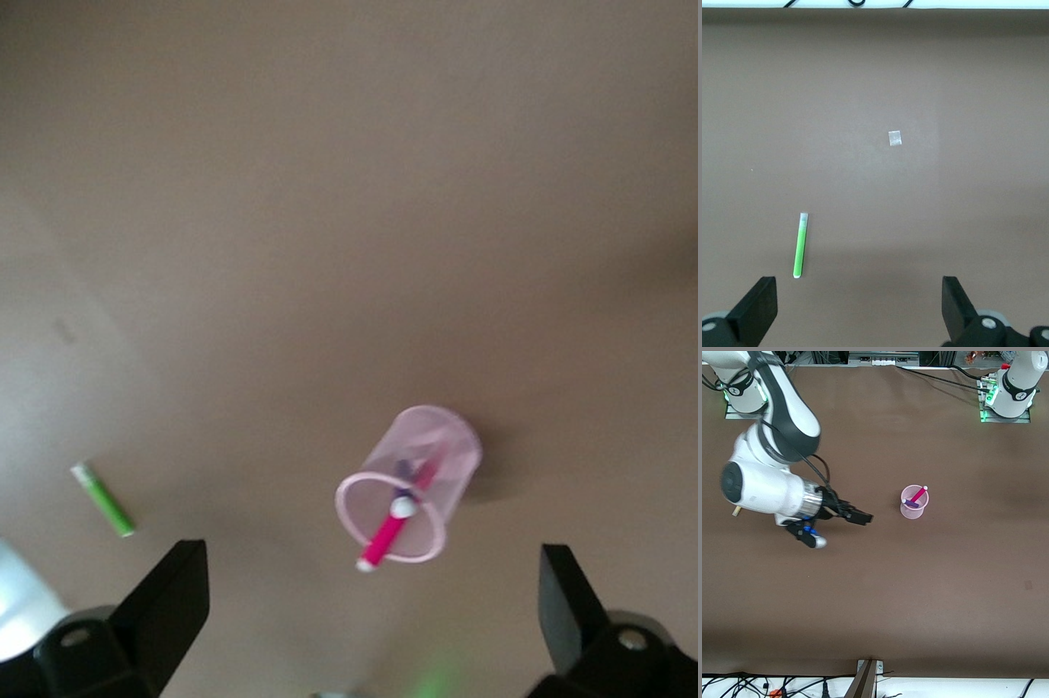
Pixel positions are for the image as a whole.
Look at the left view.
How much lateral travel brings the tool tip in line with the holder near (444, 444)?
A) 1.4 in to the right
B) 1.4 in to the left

A

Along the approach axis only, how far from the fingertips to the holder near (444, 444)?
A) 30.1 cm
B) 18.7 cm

A

